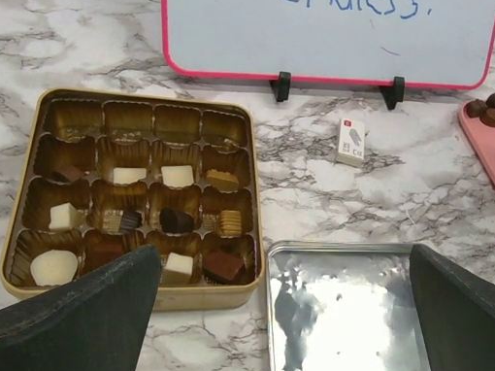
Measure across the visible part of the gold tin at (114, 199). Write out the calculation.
Actual size ≈ 18.0 cm
Opposite edges: (18, 191), (258, 212)
Apparent size = √((258 − 18)² + (212 − 191)²) = 241 px
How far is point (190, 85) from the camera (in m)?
0.470
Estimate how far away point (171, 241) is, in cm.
33.8
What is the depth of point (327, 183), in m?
0.461
